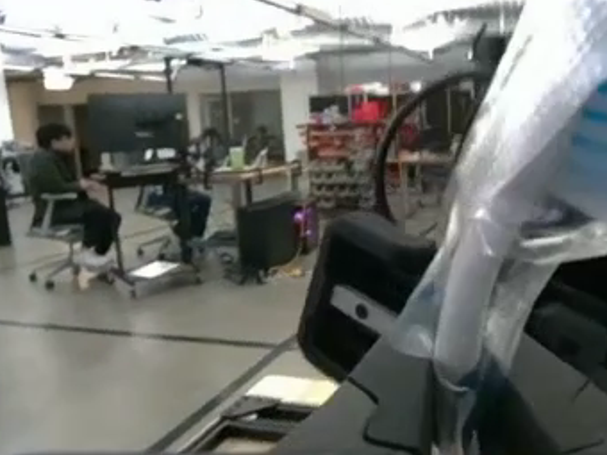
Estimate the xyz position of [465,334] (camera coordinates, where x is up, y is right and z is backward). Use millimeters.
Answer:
(-15, 23, -79)

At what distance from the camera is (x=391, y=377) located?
75 millimetres

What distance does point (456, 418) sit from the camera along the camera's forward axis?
0.082 meters

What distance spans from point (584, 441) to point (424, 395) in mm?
20

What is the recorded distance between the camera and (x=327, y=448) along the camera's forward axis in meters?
0.058

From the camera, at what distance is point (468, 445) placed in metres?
0.084

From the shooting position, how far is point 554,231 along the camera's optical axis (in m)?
0.076

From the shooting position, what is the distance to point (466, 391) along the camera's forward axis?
8.1 cm

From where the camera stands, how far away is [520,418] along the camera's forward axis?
0.067 meters

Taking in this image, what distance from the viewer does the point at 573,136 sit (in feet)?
0.237

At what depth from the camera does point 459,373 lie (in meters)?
0.080

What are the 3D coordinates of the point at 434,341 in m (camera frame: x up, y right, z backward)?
(-0.017, 0.019, -0.083)

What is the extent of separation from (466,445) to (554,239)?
3.4 cm

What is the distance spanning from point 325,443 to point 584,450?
2.6 centimetres

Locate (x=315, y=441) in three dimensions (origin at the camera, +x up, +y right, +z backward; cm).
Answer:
(-2.2, 0.1, -6.0)
